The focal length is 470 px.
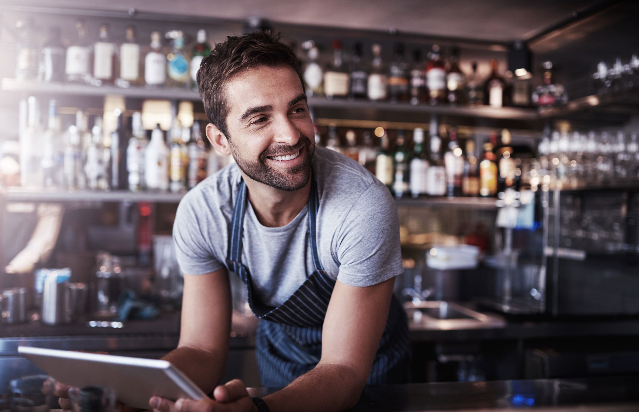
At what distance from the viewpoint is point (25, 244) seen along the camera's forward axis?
8.09 feet

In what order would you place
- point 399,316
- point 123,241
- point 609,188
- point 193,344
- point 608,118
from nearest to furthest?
point 193,344
point 399,316
point 609,188
point 608,118
point 123,241

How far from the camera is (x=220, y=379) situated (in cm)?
104

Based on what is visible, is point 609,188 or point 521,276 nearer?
point 609,188

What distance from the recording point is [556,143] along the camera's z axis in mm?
2059

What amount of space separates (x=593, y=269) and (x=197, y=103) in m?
1.84

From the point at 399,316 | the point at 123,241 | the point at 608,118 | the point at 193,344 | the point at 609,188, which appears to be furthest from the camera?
the point at 123,241

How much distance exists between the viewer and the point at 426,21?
1.96 metres

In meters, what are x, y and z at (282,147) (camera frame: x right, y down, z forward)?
(-0.07, -0.12, 0.92)

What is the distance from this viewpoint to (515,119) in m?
2.19

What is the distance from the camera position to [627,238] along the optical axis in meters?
1.88

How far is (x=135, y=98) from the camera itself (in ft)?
6.04

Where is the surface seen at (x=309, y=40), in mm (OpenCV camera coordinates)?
(-43, -731, 2061)

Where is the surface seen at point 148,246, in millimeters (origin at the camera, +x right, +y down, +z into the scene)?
(-1115, 263, 3035)

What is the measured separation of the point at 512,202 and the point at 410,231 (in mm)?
1055

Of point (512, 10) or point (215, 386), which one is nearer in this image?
point (215, 386)

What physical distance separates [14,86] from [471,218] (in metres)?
2.57

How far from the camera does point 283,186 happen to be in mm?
939

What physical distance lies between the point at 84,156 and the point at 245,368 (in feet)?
3.53

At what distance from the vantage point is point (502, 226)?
217 cm

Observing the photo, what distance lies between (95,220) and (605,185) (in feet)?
9.12

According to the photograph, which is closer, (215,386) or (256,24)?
(215,386)

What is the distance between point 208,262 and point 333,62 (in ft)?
4.71
